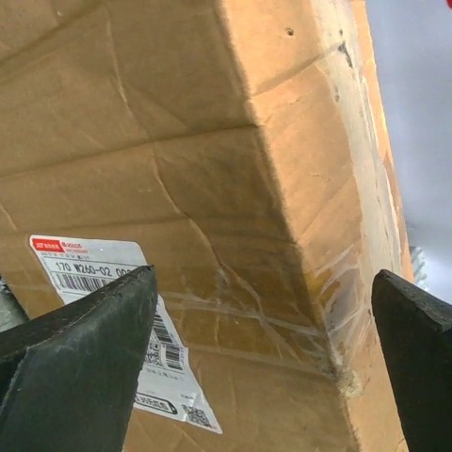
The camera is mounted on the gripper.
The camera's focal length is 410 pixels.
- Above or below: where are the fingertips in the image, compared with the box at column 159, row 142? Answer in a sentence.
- The fingertips appear below the box at column 159, row 142 in the image.
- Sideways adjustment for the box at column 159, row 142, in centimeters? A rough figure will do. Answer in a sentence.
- The off-center distance of the box at column 159, row 142 from the gripper centerline is 3 cm left.
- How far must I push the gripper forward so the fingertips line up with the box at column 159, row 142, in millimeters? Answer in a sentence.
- Along the tool axis, the box at column 159, row 142 sits beyond the tool tip by 21 mm.
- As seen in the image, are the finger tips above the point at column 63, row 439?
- Yes.
